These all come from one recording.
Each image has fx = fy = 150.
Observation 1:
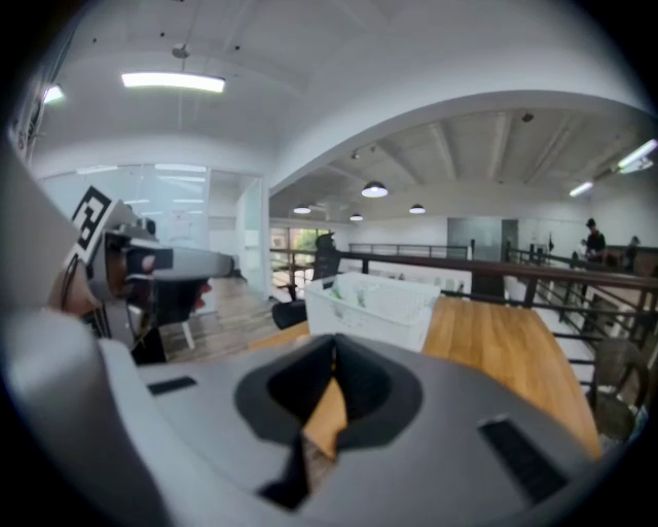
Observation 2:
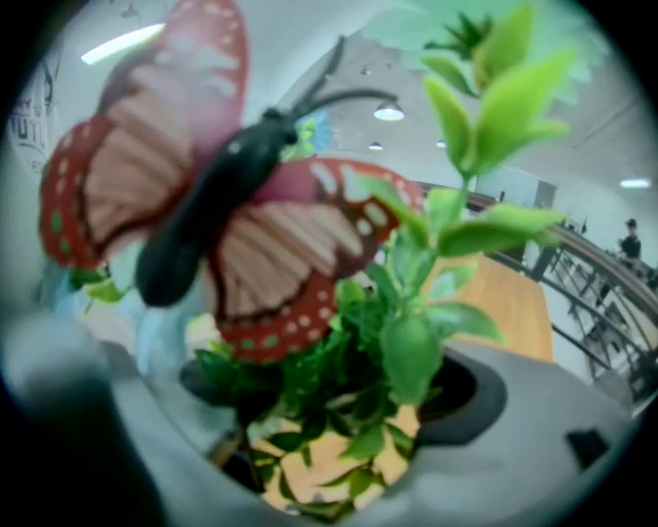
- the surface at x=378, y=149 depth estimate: 5465 millimeters
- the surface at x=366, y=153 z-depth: 5434 millimeters
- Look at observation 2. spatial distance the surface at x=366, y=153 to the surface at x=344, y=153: 919 millimeters
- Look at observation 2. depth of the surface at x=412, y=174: 5465 millimeters
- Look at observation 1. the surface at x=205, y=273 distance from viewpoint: 121 millimeters
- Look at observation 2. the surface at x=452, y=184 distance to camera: 4528 millimeters
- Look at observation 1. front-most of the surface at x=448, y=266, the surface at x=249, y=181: the surface at x=448, y=266
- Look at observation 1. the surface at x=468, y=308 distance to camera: 625 millimeters
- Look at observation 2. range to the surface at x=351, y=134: 4708 millimeters
